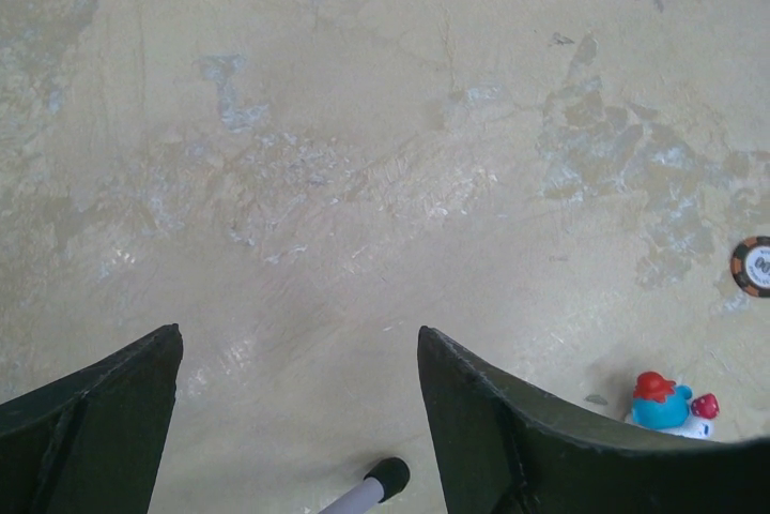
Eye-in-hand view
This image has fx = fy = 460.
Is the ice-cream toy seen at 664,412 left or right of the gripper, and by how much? My estimate is 0.198 metres right.
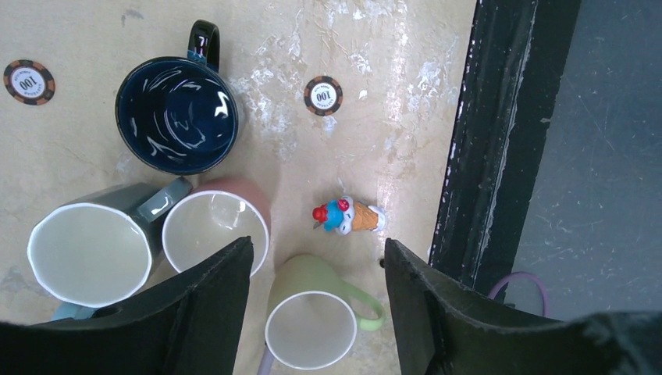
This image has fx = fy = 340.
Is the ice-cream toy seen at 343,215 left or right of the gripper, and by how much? My estimate is 0.016 metres right.
